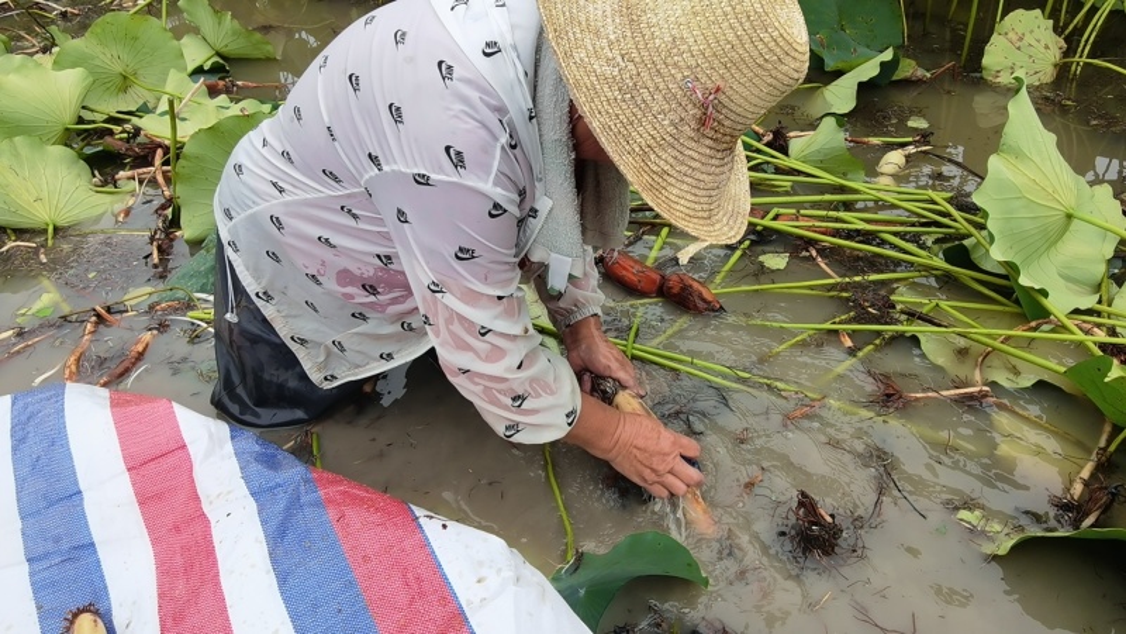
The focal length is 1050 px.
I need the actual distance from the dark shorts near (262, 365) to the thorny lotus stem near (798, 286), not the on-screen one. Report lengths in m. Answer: 0.91
